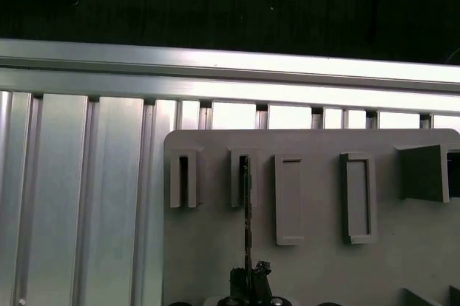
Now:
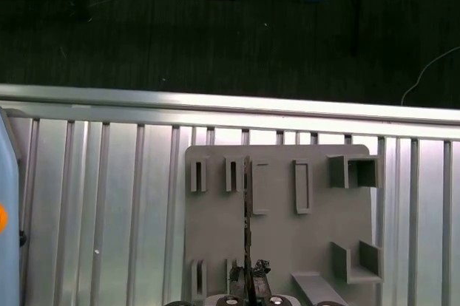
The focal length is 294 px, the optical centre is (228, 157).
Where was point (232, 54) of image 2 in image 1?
[235, 41]
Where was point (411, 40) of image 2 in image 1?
[436, 25]
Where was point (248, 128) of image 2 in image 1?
[267, 104]
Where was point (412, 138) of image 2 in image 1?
out of view
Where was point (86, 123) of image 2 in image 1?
[5, 94]
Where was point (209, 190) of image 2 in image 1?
[203, 204]
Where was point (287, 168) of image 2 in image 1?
[332, 167]
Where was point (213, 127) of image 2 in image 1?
[210, 101]
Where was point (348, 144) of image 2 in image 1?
[428, 128]
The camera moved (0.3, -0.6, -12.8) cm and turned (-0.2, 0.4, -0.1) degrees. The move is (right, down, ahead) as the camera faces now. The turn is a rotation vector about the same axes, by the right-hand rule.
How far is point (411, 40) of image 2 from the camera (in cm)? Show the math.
In image 1: (436, 25)
Lens distortion: small
With the camera's turn undone = (436, 25) rotated by (0.2, -0.4, 0.1) degrees = (433, 25)
Disparity in x = 433 - 411 = 22 px
Pixels from centre = 433 - 228 = 205 px
Depth = (focal length × move right - pixels from centre × move ahead) / disparity = (294 × 0.3 - 205 × (-12.8)) / 22 = (88.2 - (-2624)) / 22 = 2712.2 / 22 = 123.3 cm
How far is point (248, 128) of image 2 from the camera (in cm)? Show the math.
In image 1: (267, 104)
Lens distortion: small
With the camera's turn undone = (267, 104) rotated by (0.2, -0.4, 0.1) degrees = (265, 103)
Disparity in y = 103 - 128 = -25 px
Pixels from centre = 103 - 157 = -54 px
Depth = (focal length × move down - pixels from centre × move ahead) / disparity = (294 × (-0.6) - (-54) × (-12.8)) / (-25) = (-176.4 - 691.2) / (-25) = -867.6 / (-25) = 34.7 cm
